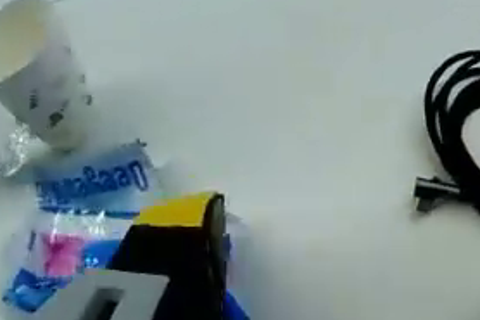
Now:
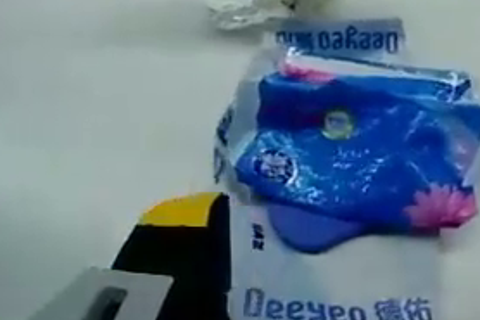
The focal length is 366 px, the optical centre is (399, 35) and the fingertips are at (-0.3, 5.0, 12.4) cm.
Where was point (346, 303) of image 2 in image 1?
out of view
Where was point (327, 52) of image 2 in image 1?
[79, 204]
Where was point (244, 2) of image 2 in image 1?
out of view
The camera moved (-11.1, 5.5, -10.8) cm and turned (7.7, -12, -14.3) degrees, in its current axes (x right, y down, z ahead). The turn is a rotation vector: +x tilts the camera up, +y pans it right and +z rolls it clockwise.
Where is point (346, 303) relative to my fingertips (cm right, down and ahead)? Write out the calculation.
Same point in image 1: out of view, so can't triangulate
Depth by eye ≈ 14.0 cm
Right of the camera ≈ -2.5 cm
Down from the camera ≈ 12.8 cm
From the fingertips = (right, down, depth) − fingertips = (-2.5, 12.8, 14.0) − (-0.3, 5.0, 12.4) = (-2.2, 7.8, 1.6) cm
Between the fingers? no
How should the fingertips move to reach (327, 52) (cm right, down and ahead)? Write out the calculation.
Same point in image 1: (79, 204)
Lens distortion: too large to triangulate
Depth by eye ≈ 25.6 cm
Right of the camera = (x − centre x) × depth ÷ focal length = (327 − 399) × 25.6 ÷ 366 = -5.0 cm
Down from the camera = (y − centre y) × depth ÷ focal length = (52 − 35) × 25.6 ÷ 366 = 1.2 cm
From the fingertips = (right, down, depth) − fingertips = (-5.0, 1.2, 25.6) − (-0.3, 5.0, 12.4) = (-4.7, -3.8, 13.2) cm
Between the fingers? no
